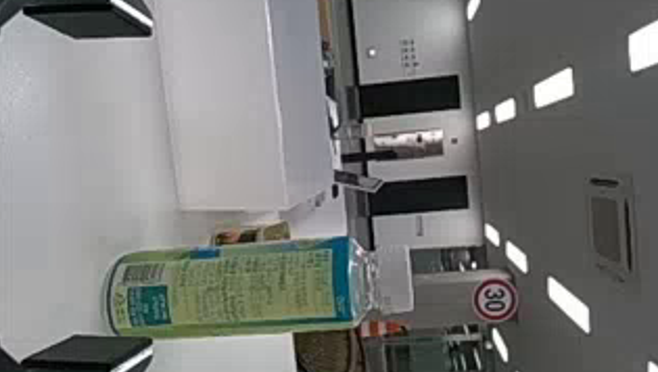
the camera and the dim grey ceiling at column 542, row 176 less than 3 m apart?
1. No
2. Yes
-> 1
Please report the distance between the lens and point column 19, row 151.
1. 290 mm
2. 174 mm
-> 1
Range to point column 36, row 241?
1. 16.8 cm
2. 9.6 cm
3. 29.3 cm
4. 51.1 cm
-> 3
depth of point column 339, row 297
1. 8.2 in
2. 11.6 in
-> 2
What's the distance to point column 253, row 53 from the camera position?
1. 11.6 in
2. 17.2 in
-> 2
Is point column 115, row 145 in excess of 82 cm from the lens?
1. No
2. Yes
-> 1
